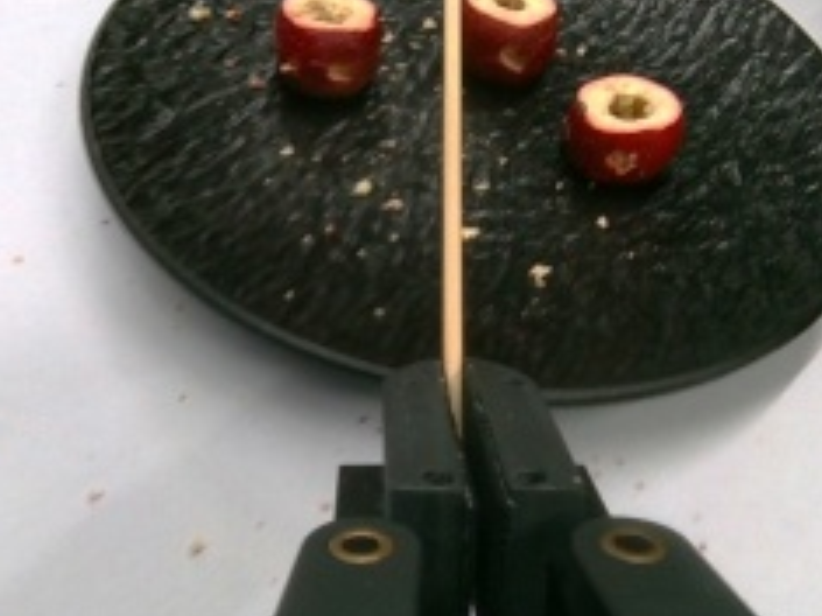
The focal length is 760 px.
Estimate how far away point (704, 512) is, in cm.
16.2
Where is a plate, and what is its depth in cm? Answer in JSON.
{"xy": [638, 285], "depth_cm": 17.9}
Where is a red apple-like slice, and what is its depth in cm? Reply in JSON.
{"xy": [330, 29], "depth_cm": 19.6}
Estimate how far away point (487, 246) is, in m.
0.186
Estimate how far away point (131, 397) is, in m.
0.168
